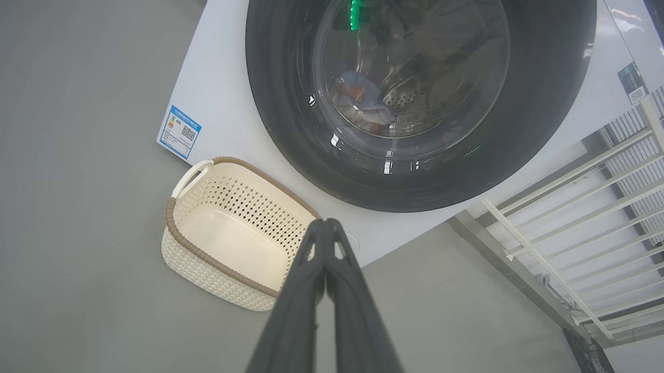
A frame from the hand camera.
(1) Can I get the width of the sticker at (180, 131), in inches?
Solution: 2.7 inches
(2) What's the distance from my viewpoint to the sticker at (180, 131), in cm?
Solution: 50.7 centimetres
